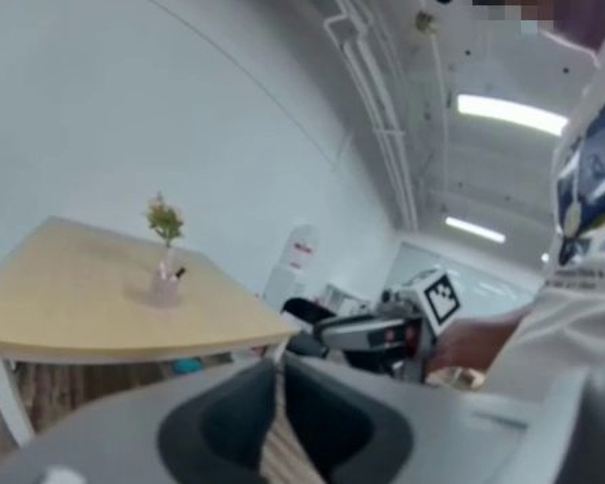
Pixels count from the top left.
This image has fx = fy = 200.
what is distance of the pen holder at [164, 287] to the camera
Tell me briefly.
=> The pen holder at [164, 287] has a depth from the camera of 48.7 centimetres.
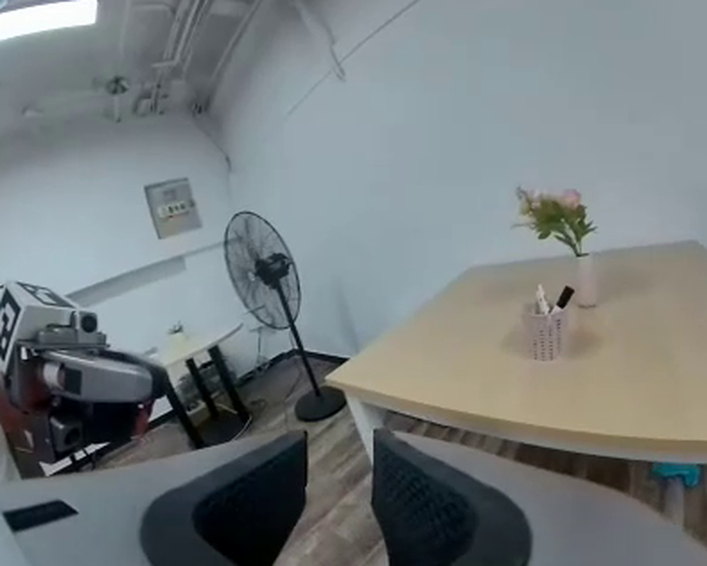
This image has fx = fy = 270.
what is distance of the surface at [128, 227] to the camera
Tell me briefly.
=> The surface at [128, 227] has a depth from the camera of 203.5 centimetres.
